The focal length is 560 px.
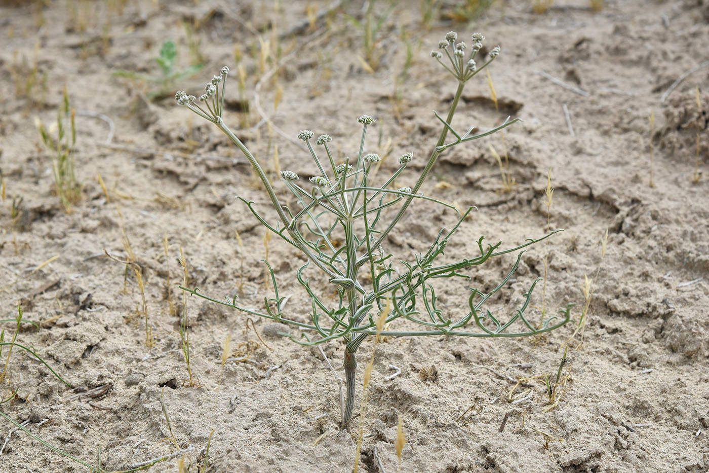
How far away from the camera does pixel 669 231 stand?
7.99ft

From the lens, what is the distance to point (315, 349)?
2.14 meters

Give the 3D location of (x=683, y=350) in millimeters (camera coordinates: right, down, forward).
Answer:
(1208, 416, 2047)

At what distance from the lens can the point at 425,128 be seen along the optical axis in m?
3.22

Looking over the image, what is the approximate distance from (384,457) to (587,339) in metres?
0.95

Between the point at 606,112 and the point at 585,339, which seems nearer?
the point at 585,339

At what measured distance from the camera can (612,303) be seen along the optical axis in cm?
223

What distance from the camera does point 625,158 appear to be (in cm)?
286

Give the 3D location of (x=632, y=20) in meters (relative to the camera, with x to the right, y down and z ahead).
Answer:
(1.87, -1.45, 3.75)

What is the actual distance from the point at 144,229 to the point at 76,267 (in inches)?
14.1

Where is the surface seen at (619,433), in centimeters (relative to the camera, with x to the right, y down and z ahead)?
(86, 64, 181)

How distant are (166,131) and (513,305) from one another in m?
2.29

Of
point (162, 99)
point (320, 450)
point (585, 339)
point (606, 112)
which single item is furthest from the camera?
point (162, 99)

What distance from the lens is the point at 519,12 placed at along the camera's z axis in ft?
13.5

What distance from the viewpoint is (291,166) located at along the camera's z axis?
3102 mm

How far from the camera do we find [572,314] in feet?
7.45

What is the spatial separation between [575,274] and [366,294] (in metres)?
1.15

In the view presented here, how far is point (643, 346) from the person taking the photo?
2.09m

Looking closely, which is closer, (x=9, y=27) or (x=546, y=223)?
(x=546, y=223)

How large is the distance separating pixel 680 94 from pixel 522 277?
1.51 metres

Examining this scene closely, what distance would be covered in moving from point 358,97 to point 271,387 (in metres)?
2.13

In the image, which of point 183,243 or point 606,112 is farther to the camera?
point 606,112

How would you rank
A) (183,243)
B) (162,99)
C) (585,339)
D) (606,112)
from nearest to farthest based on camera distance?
(585,339) → (183,243) → (606,112) → (162,99)
